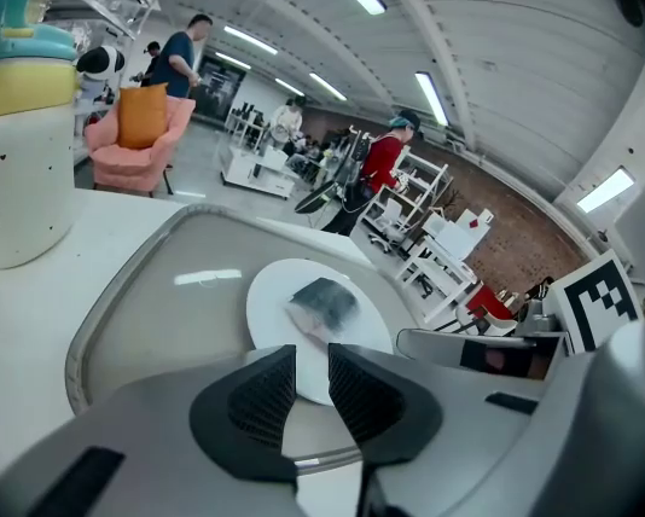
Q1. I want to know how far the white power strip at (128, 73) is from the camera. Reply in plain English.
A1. I can't tell, because I don't see any white power strip.

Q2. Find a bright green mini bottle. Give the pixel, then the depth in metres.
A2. I can't answer that: there isn't a bright green mini bottle in the photo.

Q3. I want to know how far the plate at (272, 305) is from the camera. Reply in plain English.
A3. Looking through the camera, the plate at (272, 305) is about 0.151 m away.

